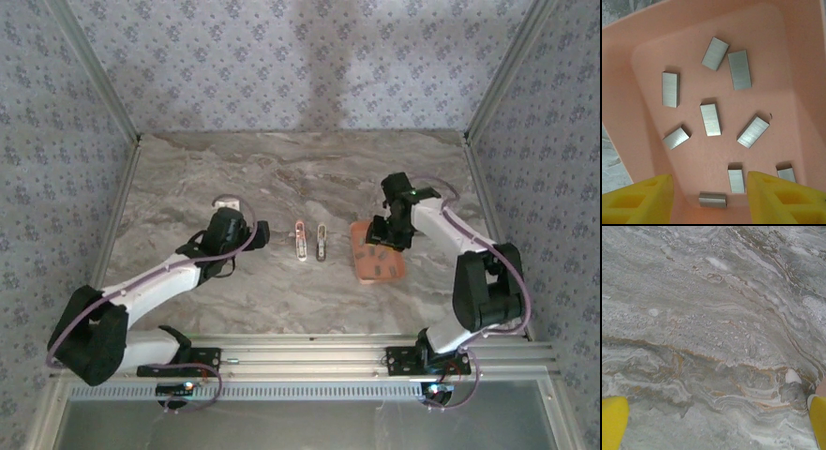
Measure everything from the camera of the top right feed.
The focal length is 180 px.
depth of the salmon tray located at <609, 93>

11.4 cm

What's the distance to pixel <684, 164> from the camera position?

17.0 cm

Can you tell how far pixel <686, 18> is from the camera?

10.8 cm

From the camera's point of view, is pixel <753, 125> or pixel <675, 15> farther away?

pixel <753, 125>

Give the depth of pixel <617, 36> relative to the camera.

10.7 cm

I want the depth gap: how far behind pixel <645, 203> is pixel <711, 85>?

7.5 cm

